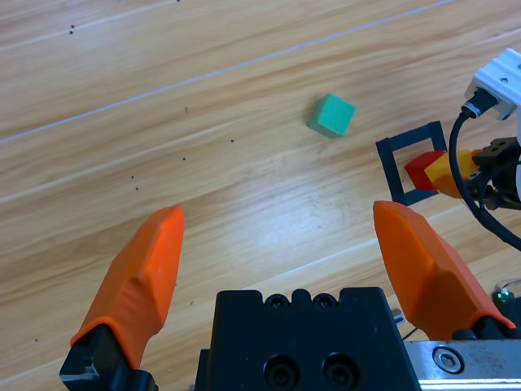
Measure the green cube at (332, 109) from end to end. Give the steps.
Real size: about 5.1 cm
Endpoints: (321, 134), (339, 97)
Size in the image = sqrt((339 - 321)^2 + (134 - 97)^2) = 41 px
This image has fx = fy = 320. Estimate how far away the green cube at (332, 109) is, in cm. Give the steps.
Distance = focal length * real size / size in the image = 320 * 5.1 / 41 = 39.8 cm
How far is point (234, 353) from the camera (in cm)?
6.6
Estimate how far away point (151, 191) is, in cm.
41.5
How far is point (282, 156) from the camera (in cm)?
43.3
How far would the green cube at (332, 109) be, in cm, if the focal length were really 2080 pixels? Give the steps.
Distance = focal length * real size / size in the image = 2080 * 5.1 / 41 = 258.7 cm
